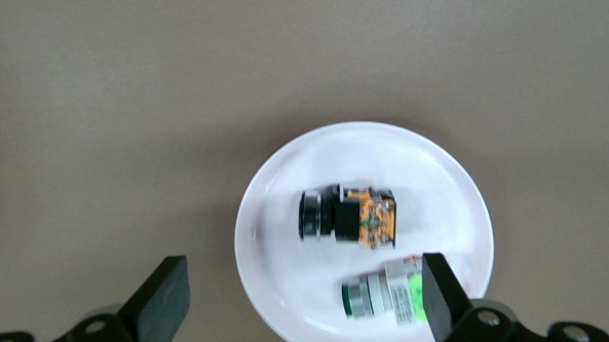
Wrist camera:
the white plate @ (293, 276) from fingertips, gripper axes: left 2 centimetres, then down 8 centimetres, then forward 13 centimetres
